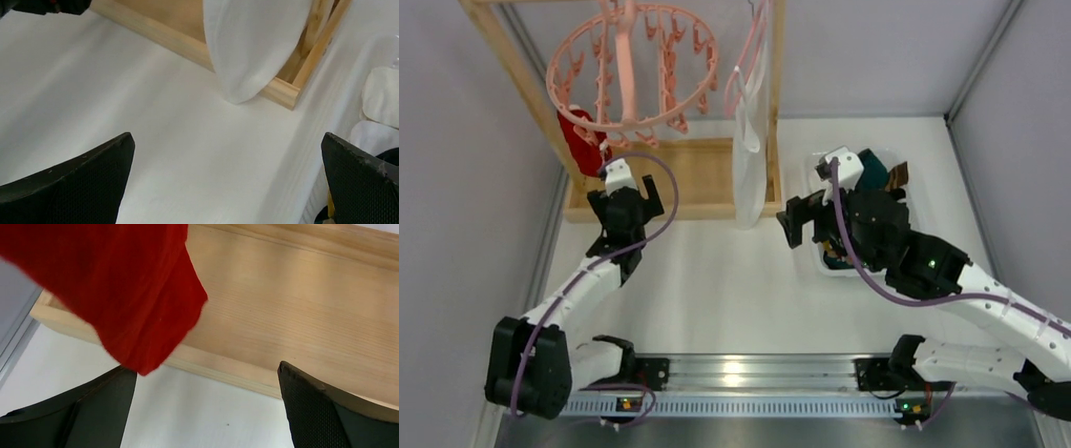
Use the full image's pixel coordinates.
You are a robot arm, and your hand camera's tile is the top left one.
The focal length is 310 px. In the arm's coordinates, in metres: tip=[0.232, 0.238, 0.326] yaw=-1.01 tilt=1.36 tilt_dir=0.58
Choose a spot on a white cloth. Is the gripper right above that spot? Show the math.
White cloth: pixel (250, 1)
Going straight down, the gripper lands at: (243, 215)
Error right in the image ≈ 0.015 m
Error up in the image ≈ 0.183 m
Image right, in the arm's axes = (cos(yaw), sin(yaw)) = (cos(-1.01), sin(-1.01)) = (0.532, -0.847)
Image up, in the arm's axes = (-sin(yaw), cos(yaw)) = (0.847, 0.532)
Move = error right * image right + error up * image up = 0.015 * (0.532, -0.847) + 0.183 * (0.847, 0.532) = (0.163, 0.085) m
Target = tip + move = (0.232, 0.238) + (0.163, 0.085) = (0.395, 0.323) m
Distance to move = sqrt(0.163^2 + 0.085^2) = 0.184 m
Lined up (within 0.02 m)? 0.184 >= 0.02, so no
